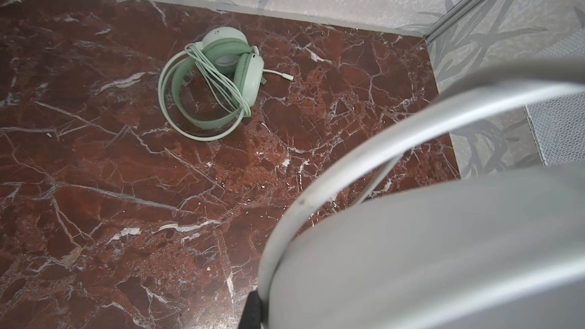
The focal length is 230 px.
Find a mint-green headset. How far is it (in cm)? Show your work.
Location: (221, 55)
Opposite edges: (185, 46), (245, 116)
Size in the image = √((245 - 185)² + (116 - 46)²) = 92 px
Real size ≈ 17.4 cm
Depth = focal length · real size / size in the image = 230 · 17.4 / 92 = 43.5 cm
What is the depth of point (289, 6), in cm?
61.4
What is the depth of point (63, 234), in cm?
38.4
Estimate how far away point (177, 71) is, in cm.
44.0
